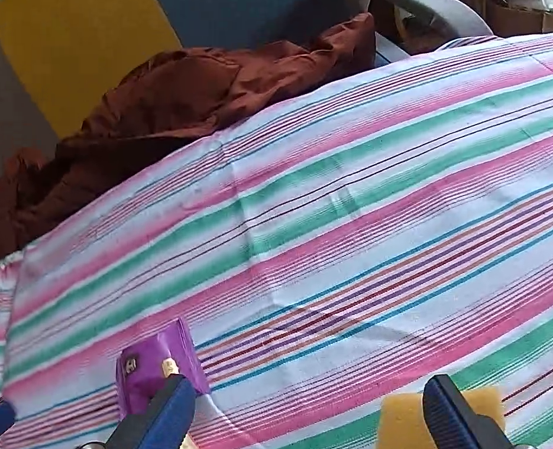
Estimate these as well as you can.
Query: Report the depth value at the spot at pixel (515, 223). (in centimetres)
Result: 19.5 centimetres.
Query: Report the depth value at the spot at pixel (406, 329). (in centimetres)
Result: 18.4 centimetres.
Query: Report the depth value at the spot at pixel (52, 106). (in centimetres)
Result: 74.8 centimetres.
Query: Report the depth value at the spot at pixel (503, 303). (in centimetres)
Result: 17.1 centimetres.
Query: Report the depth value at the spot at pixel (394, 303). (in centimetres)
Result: 19.5 centimetres.
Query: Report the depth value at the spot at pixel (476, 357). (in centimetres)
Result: 16.0 centimetres.
